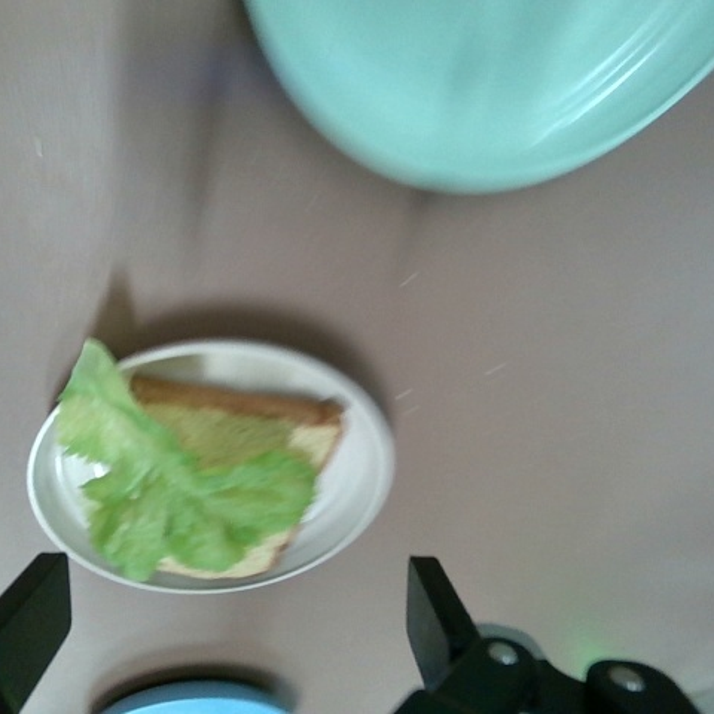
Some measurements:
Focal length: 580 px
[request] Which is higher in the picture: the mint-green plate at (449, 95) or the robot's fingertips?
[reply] The mint-green plate at (449, 95) is higher in the picture.
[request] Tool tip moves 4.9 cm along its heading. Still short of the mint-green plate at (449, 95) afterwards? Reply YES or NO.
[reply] YES.
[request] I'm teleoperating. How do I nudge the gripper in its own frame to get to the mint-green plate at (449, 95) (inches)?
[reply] The hand-frame displacement from the fingertips to the mint-green plate at (449, 95) is 3.1 in right, 6.2 in up and 3.3 in forward.
